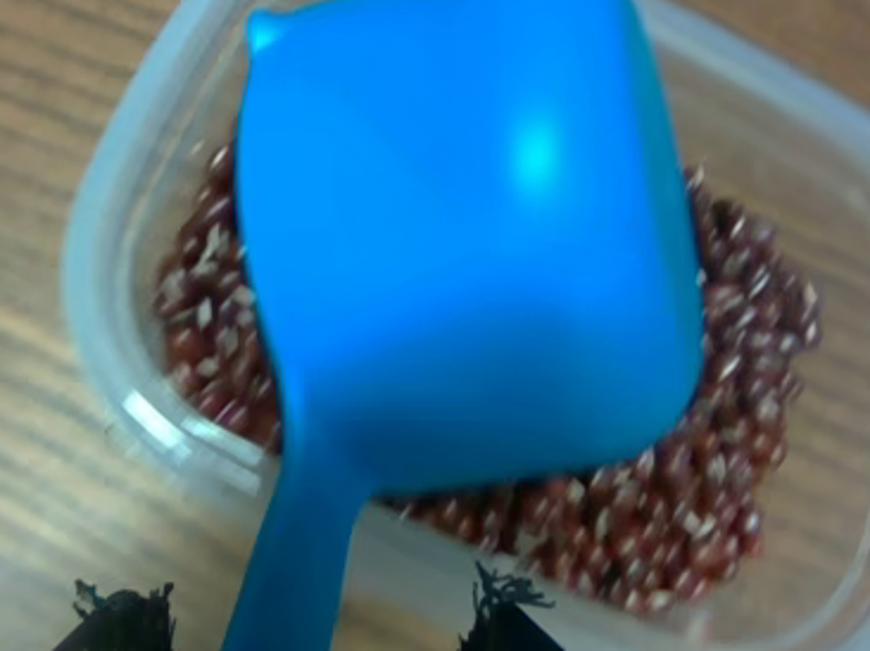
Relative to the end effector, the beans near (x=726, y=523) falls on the right.
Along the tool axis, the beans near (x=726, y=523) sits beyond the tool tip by 0.06 m.
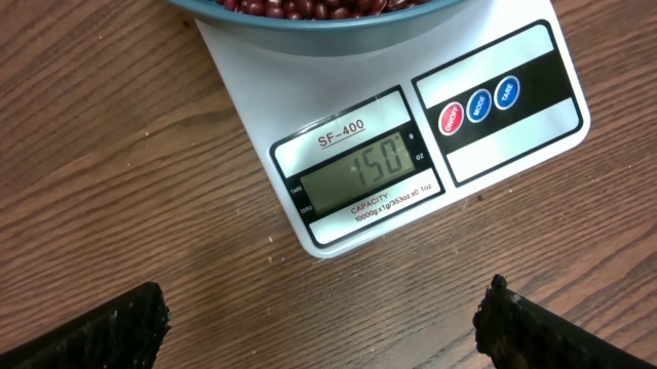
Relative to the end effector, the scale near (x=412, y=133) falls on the right.
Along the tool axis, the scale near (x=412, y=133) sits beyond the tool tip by 0.08 m.
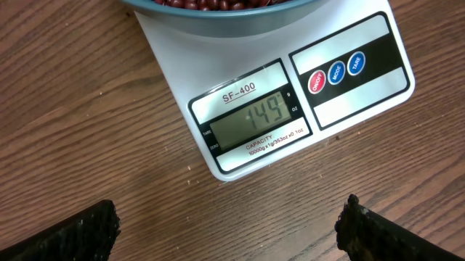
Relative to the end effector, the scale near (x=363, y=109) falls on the right.
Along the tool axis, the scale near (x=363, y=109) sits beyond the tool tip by 0.08 m.
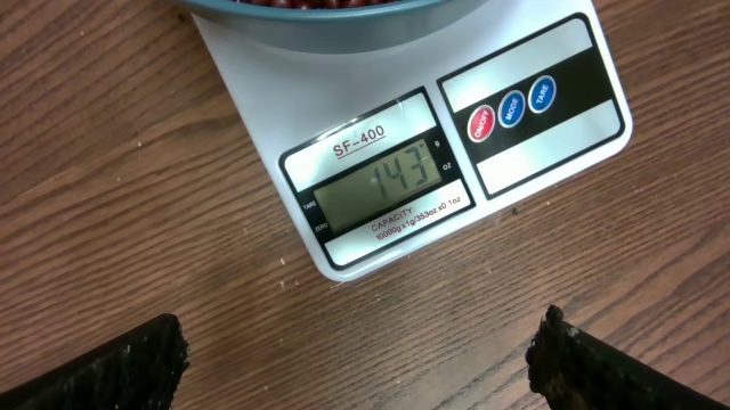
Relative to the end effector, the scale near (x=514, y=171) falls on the right.
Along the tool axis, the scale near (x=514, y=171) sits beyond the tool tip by 0.08 m.
